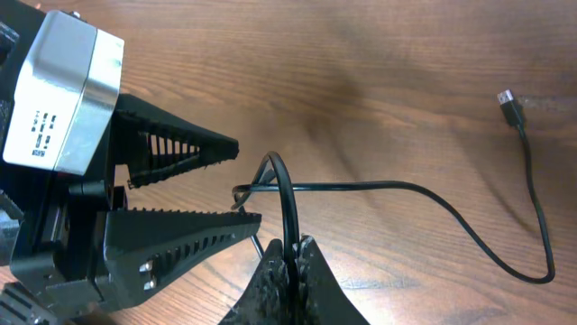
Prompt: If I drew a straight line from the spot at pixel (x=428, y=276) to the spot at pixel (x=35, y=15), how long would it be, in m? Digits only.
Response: 0.367

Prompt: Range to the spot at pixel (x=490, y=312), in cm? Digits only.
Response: 28.9

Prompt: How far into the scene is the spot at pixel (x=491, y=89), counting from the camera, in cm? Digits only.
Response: 34.0

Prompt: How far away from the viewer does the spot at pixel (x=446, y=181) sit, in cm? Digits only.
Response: 33.2

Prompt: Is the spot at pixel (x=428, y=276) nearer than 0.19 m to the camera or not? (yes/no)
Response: no

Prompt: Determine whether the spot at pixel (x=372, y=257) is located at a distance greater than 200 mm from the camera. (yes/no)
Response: yes

